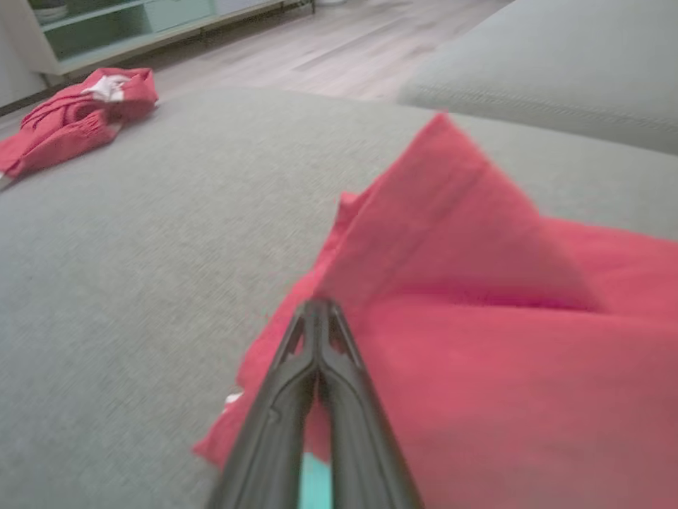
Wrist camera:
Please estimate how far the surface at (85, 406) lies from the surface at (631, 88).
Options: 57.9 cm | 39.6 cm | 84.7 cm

57.9 cm

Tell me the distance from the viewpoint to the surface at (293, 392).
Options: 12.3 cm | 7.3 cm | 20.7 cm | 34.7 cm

7.3 cm

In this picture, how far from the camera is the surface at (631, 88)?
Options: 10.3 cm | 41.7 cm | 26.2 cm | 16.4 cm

41.7 cm

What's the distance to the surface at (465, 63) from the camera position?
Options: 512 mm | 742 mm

512 mm

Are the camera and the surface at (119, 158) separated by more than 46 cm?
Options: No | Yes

No

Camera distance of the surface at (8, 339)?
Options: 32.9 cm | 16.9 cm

16.9 cm

